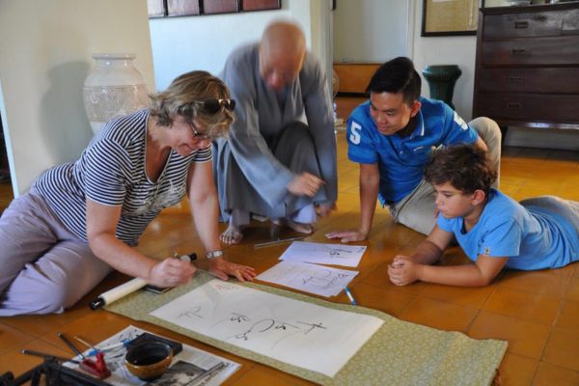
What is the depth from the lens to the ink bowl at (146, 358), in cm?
120.0
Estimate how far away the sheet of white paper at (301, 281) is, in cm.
179.7
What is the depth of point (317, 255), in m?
2.023
